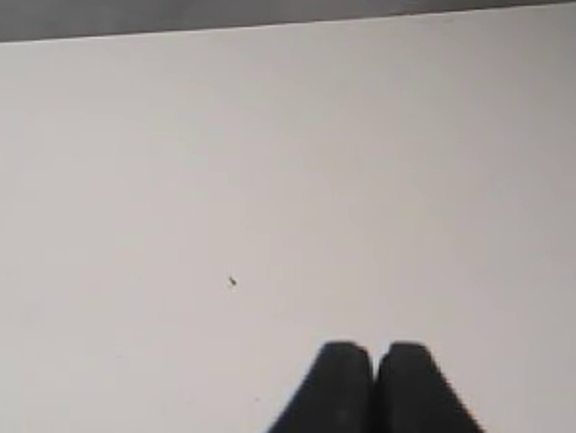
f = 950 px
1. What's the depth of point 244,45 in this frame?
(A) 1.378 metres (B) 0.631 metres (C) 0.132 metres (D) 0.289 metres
(B)
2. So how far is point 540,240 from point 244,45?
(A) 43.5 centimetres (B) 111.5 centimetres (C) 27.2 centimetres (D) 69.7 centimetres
(C)
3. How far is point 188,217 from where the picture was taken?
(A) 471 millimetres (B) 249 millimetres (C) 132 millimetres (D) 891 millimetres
(A)
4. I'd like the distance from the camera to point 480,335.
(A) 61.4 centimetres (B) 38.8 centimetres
(B)
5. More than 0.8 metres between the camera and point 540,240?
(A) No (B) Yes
(A)
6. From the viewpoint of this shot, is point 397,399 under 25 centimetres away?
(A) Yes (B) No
(A)
